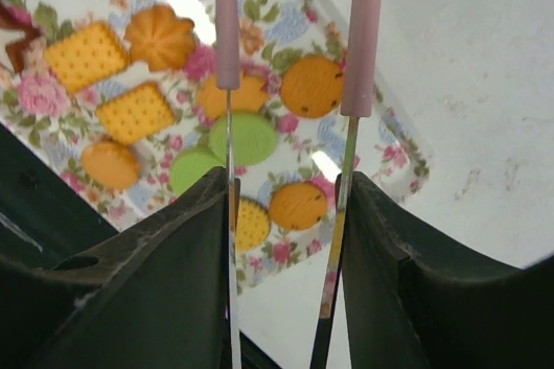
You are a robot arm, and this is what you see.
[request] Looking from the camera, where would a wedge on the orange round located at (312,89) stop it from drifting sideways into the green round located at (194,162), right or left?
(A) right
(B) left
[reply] B
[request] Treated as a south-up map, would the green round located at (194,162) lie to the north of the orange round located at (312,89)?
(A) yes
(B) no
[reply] A
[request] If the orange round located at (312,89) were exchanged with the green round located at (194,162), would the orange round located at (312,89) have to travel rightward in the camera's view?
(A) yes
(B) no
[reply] B
